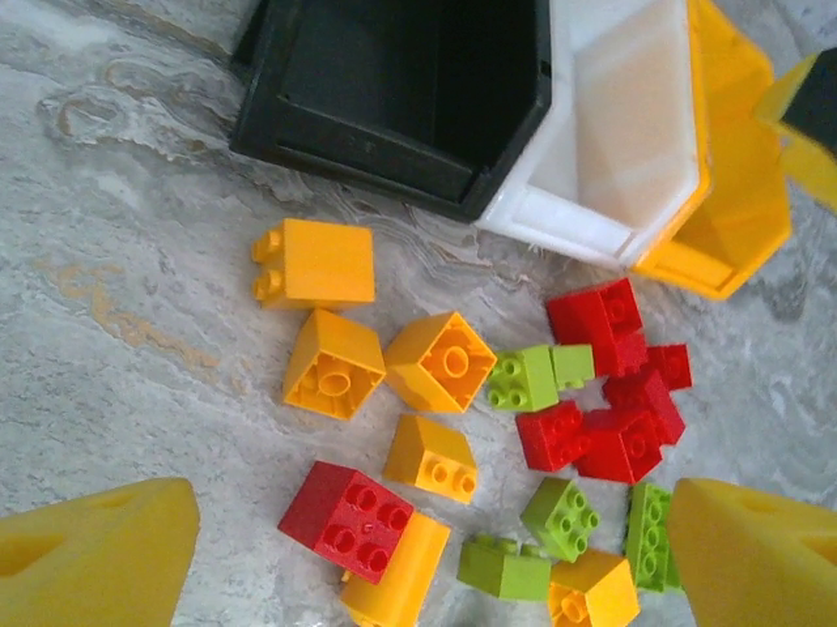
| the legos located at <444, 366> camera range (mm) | 218 |
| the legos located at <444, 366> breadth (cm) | 4.8 |
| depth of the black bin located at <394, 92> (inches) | 10.7 |
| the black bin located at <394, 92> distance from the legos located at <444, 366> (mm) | 152 |
